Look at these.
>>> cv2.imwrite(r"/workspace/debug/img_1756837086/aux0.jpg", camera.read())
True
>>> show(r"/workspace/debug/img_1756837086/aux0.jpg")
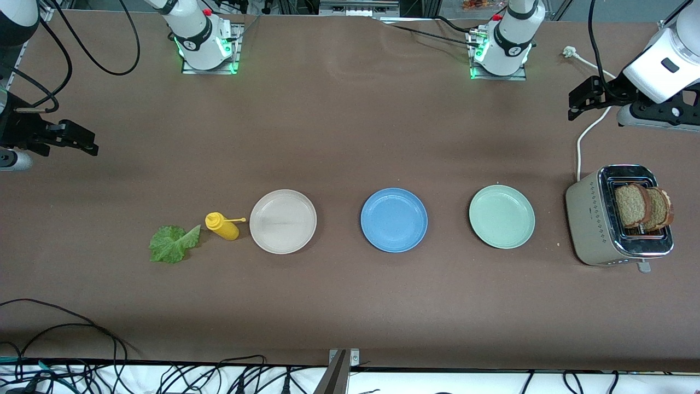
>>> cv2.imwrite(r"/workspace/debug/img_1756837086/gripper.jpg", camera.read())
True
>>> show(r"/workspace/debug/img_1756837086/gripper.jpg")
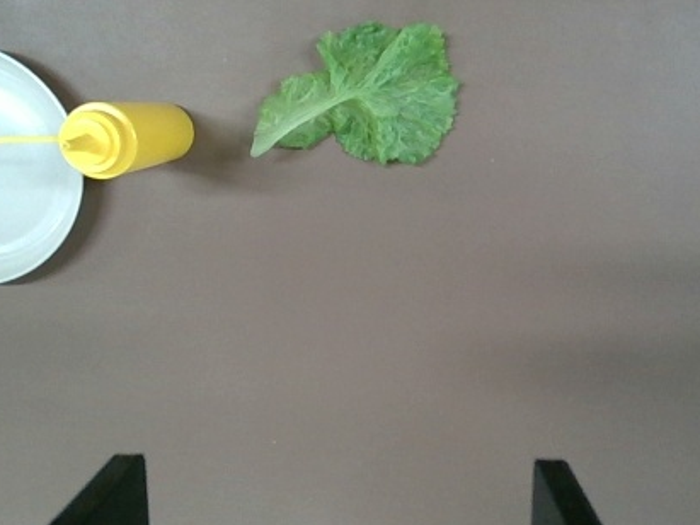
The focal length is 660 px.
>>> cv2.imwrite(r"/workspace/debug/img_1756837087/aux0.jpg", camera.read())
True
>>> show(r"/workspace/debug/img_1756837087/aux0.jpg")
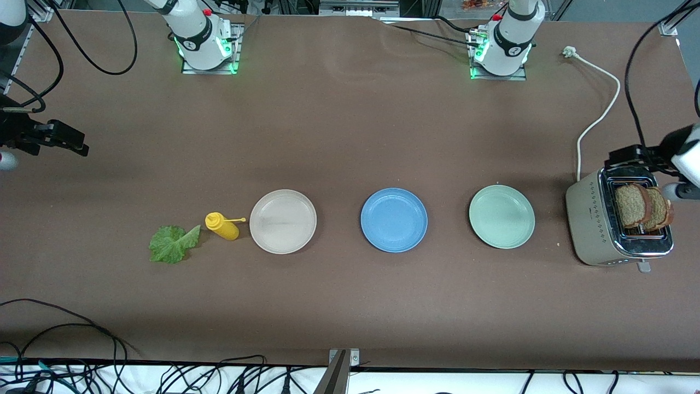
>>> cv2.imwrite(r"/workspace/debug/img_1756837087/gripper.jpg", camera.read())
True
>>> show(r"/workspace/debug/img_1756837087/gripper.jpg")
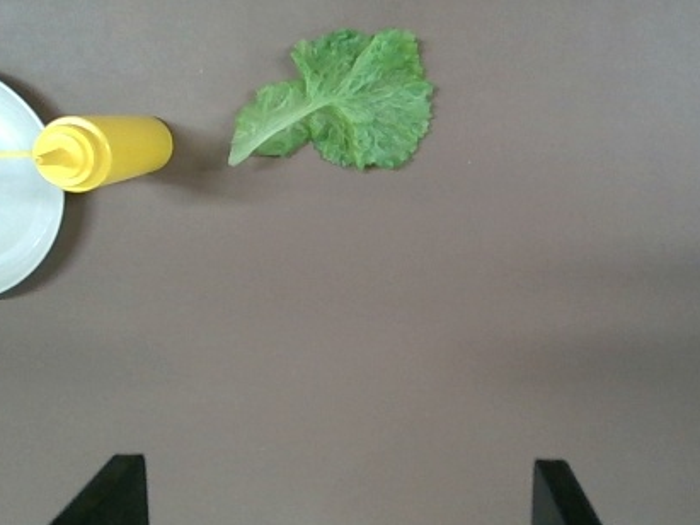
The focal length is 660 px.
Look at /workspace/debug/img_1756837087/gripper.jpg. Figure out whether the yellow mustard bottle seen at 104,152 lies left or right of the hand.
left
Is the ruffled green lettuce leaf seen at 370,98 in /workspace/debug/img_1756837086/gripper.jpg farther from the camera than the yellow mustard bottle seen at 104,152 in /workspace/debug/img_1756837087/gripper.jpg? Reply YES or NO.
YES
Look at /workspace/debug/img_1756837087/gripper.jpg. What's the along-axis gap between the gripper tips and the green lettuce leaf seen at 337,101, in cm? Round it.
37
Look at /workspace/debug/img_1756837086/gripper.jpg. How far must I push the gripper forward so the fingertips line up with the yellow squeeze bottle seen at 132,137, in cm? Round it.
26
